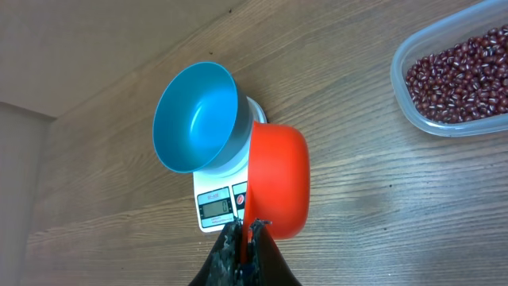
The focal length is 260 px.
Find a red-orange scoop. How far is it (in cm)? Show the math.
Position in the image: (278, 197)
Edges: (247, 192), (309, 197)
Span in pixels = sqrt((309 - 247)^2 + (197 - 192)^2) = 62 px
Physical span ≈ 2.7 cm
Depth = focal length * physical span / span in pixels = 260 * 2.7 / 62 = 11.3 cm
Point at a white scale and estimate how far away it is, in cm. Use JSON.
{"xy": [221, 182], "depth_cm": 41.7}
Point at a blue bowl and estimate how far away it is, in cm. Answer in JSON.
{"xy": [203, 115], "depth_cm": 44.7}
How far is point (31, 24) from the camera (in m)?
0.528
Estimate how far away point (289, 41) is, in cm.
44.2
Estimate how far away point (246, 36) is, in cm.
49.9
